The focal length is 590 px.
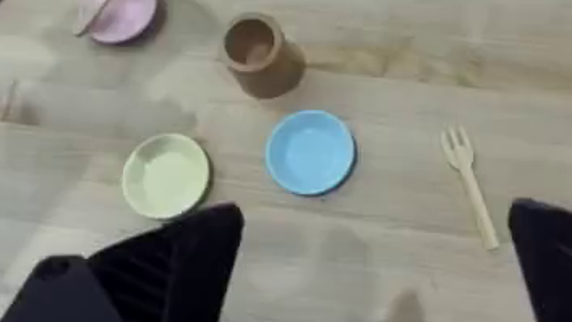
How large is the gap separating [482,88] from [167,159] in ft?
0.965

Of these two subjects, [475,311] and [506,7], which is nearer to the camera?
[475,311]

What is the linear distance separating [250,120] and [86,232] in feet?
0.584

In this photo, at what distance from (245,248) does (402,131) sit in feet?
0.566

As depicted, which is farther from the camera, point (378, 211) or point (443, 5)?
point (443, 5)

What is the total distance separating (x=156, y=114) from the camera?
1.922ft

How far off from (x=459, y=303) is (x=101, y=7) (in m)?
0.442

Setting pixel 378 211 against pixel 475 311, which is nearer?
pixel 475 311

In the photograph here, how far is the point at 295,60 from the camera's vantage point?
54.4 cm

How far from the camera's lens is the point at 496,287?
1.526 ft

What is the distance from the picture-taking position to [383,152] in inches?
20.54

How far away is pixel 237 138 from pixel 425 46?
19.5 centimetres

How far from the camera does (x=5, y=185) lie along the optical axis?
23.58 inches

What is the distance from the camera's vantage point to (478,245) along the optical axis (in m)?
0.479

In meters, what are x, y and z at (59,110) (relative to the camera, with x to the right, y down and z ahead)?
(-0.216, -0.048, 0.611)

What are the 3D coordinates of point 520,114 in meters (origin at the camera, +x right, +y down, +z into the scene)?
(0.208, -0.042, 0.503)

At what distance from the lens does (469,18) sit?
0.542 meters

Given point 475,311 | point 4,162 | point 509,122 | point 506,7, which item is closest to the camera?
point 475,311

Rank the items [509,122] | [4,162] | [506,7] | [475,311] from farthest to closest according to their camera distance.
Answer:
[4,162]
[506,7]
[509,122]
[475,311]

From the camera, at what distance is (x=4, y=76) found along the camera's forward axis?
2.093ft

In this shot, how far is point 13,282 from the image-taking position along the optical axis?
56.6cm

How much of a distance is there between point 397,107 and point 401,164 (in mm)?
54

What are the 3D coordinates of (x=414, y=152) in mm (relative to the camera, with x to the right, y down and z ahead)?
(114, -7, 515)
